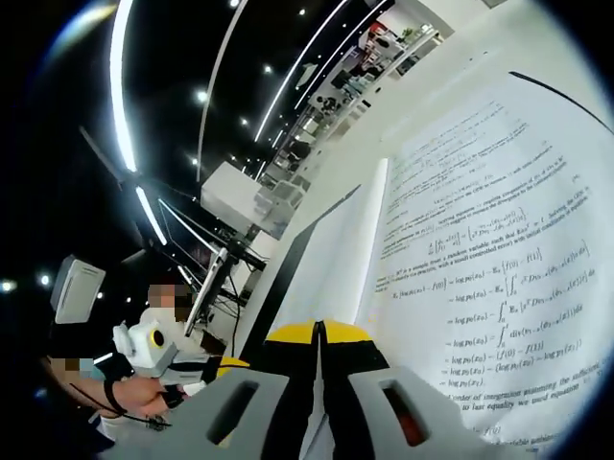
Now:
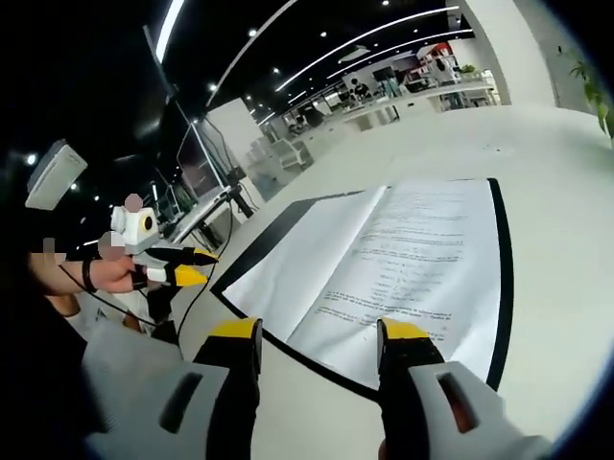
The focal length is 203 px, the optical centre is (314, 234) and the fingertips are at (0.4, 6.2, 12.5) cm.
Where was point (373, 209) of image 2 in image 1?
[384, 190]
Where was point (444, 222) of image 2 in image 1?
[503, 147]
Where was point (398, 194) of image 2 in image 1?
[408, 156]
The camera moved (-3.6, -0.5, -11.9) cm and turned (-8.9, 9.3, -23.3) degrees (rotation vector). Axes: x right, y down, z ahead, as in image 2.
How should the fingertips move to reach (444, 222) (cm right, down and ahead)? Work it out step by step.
Match in image 1: (503, 147)
Lens distortion: too large to triangulate
Depth: about 20.6 cm
Right of the camera: about 15.5 cm
Down from the camera: about -1.4 cm
Offset = (right, down, depth) - fingertips = (15.5, -1.4, 20.6) - (0.4, 6.2, 12.5) = (15.1, -7.6, 8.1) cm
Between the fingers? no
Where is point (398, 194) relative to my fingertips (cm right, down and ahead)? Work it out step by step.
Match in image 1: (408, 156)
Lens distortion: noticeable, but triangulation still works here
Corrected for the turn = (408, 156) rotated by (8.9, -9.3, 23.3) degrees = (404, 163)
Disparity in y = 163 - 194 = -31 px
Pixels from centre = 163 - 234 = -71 px
Depth = (focal length * move down - pixels from centre * move ahead) / disparity = (203 * (-0.5) - (-71) * (-11.9)) / (-31) = (-101.5 - 844.9) / (-31) = -946.4 / (-31) = 30.5 cm
Right of the camera: about 13.6 cm
Down from the camera: about -6.6 cm
Offset = (right, down, depth) - fingertips = (13.6, -6.6, 30.5) - (0.4, 6.2, 12.5) = (13.2, -12.8, 18.0) cm
Between the fingers? no
